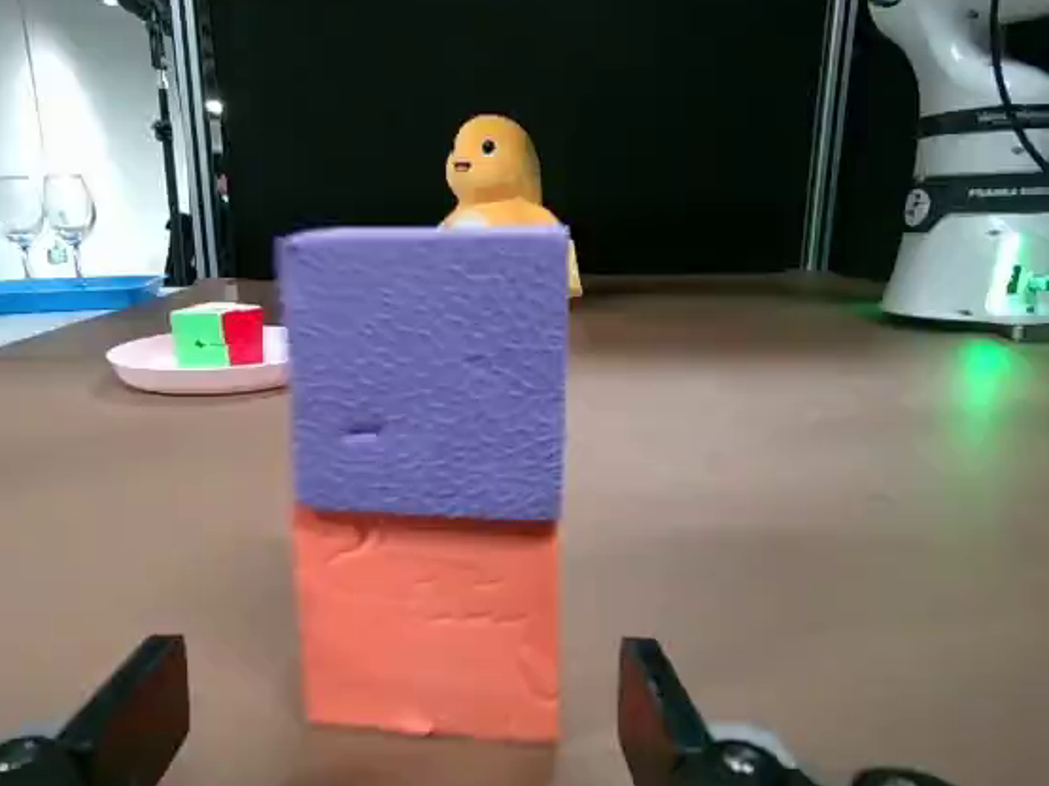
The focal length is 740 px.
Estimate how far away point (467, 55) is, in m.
1.295
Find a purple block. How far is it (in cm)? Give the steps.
Pixel: (426, 331)
Edges: (423, 229), (423, 514)
Apparent size = 514 - 229 = 285 px
True size ~ 6.2 cm
Depth = focal length * true size / apparent size = 740 * 6.2 / 285 = 16.1 cm
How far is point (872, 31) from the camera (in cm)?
123.5
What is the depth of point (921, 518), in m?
0.302
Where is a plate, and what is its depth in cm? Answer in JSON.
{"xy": [169, 378], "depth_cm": 51.8}
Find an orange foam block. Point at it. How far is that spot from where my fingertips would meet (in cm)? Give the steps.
Where the fingertips would meet: pixel (408, 647), depth ~ 15.6 cm
Orange foam block: pixel (429, 616), depth ~ 17.4 cm
Ahead = object depth - fingertip depth = 17.4 - 15.6 = 1.8 cm
Right of the fingertips ~ 0.4 cm
Down from the fingertips ~ -0.1 cm
Distance = sqrt(ahead**2 + right**2 + down**2) = sqrt(1.8**2 + 0.4**2 + (-0.1)**2) = 1.8 cm
